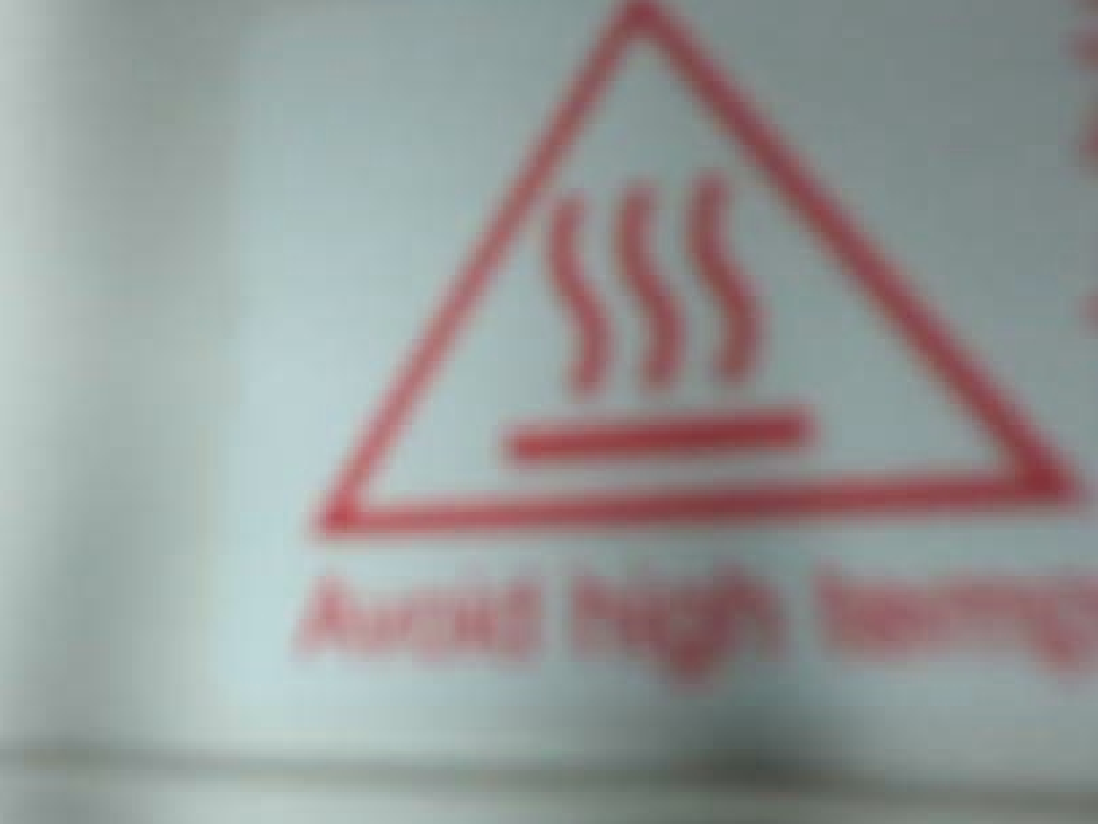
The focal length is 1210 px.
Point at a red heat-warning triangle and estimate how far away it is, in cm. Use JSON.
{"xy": [1032, 475], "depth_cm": 4.0}
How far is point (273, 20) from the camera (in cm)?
5.5
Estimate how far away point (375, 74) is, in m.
0.053
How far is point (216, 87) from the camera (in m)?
0.057
